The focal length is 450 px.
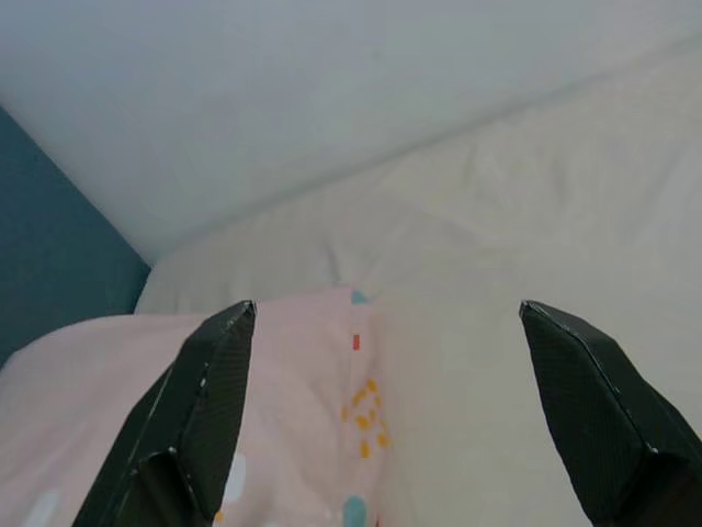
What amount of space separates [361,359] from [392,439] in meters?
0.08

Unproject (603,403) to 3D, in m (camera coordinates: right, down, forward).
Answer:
(0.044, 0.025, 0.077)

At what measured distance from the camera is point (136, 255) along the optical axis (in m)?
0.84

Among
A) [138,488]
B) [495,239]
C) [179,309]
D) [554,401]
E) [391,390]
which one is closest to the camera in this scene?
[138,488]

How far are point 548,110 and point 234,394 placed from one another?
2.838 feet

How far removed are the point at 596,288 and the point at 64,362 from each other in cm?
53.2

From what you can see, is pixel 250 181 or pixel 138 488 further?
pixel 250 181

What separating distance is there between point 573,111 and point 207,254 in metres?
0.70

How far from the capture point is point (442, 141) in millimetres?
840

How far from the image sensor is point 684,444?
67mm

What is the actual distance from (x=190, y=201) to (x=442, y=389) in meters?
0.60

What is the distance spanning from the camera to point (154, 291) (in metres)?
0.78

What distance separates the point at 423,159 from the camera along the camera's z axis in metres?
0.81

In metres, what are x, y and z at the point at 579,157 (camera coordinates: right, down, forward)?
(0.338, -0.151, 0.659)

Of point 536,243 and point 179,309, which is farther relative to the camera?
point 179,309

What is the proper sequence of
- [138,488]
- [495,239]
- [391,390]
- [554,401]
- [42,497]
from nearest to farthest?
[138,488]
[554,401]
[42,497]
[391,390]
[495,239]

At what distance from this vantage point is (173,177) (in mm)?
801

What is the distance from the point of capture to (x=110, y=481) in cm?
6.3

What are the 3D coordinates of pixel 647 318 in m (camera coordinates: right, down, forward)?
(0.289, 0.059, 0.433)

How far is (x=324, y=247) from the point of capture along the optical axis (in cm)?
70.5

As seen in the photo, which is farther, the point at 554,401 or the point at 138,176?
the point at 138,176

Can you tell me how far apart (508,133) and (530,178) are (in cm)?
16.8

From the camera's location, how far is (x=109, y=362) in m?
0.39
